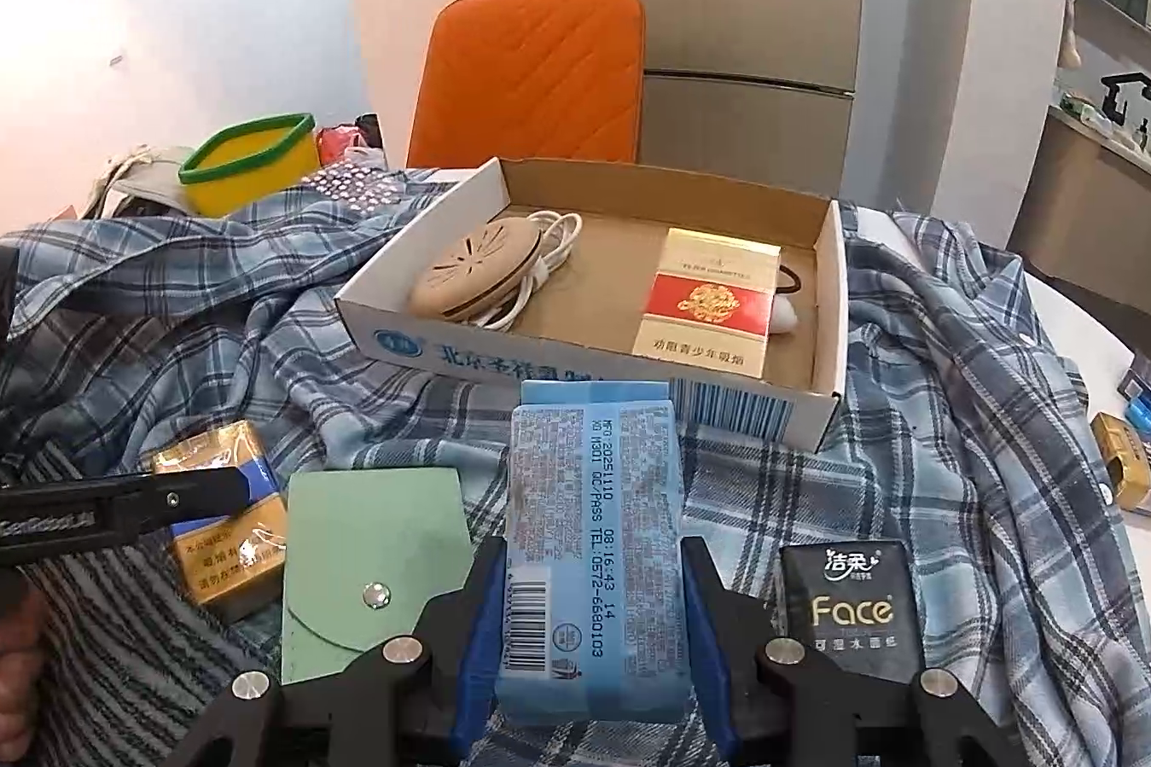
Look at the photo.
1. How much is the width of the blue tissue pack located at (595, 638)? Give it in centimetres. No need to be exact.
~4 cm
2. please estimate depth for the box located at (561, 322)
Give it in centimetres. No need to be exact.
~28 cm
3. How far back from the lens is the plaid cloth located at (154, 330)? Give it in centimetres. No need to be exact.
~26 cm
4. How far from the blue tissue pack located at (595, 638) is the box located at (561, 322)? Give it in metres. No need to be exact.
~0.20 m
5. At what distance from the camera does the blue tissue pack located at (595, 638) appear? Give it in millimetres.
~99 mm
